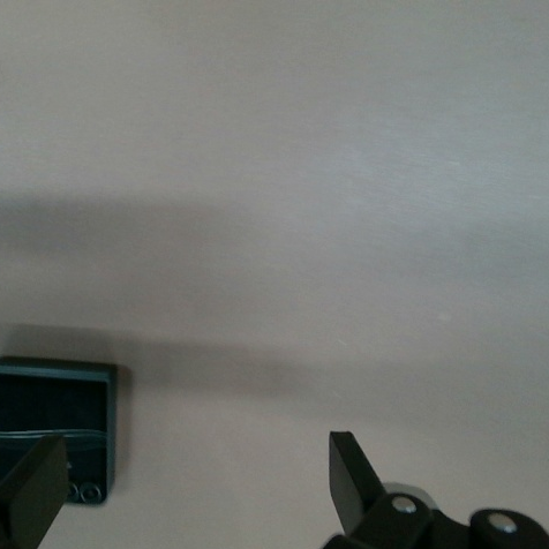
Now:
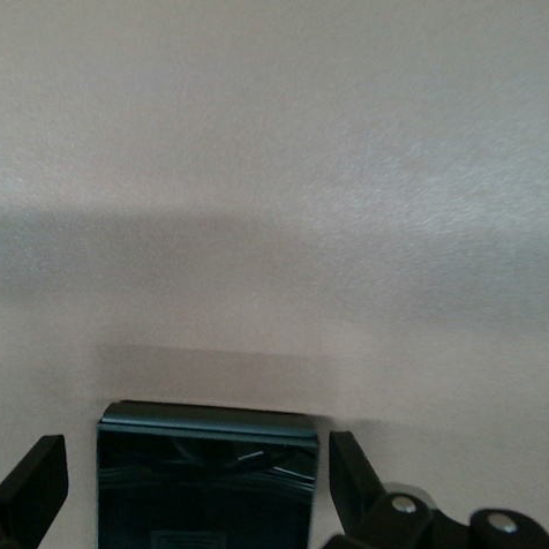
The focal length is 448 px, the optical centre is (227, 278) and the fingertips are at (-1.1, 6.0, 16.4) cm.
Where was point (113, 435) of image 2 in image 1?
out of view
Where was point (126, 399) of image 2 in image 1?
[8, 354]
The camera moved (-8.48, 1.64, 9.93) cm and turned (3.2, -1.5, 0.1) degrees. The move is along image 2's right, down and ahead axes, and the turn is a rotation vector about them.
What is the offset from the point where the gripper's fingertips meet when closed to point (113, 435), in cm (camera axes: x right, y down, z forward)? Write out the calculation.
In image 1: out of view, so can't triangulate
Depth ~ 14.5 cm
Right of the camera = (x - centre x) * depth / focal length = (113 - 227) * 14.5 / 448 = -3.7 cm
Down from the camera = (y - centre y) * depth / focal length = (435 - 278) * 14.5 / 448 = 5.1 cm
Offset = (right, down, depth) - fingertips = (-3.7, 5.1, 14.5) - (-1.1, 6.0, 16.4) = (-2.6, -0.9, -1.9) cm
Would closing now pinch that exact spot? maybe
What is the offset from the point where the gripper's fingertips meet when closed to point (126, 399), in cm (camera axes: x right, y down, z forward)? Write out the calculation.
In image 1: (8, 354)
Lens distortion: small
Without the rotation = (8, 354) rotated by (-3.2, 1.5, -0.1) degrees = (20, 379)
Parallax in x = 20 - 126 = -106 px
Pixels from centre = 20 - 227 = -207 px
Depth = (focal length * move right - pixels from centre * move ahead) / parallax = (448 * (-8.48) - (-207) * 9.93) / (-106) = (-3799.04 - (-2055.51)) / (-106) = -1743.53 / (-106) = 16.4 cm
Right of the camera = (x - centre x) * depth / focal length = (126 - 227) * 16.4 / 448 = -3.7 cm
Down from the camera = (y - centre y) * depth / focal length = (399 - 278) * 16.4 / 448 = 4.4 cm
Offset = (right, down, depth) - fingertips = (-3.7, 4.4, 16.4) - (-1.1, 6.0, 16.4) = (-2.6, -1.6, 0.0) cm
Would closing now pinch that exact spot? maybe
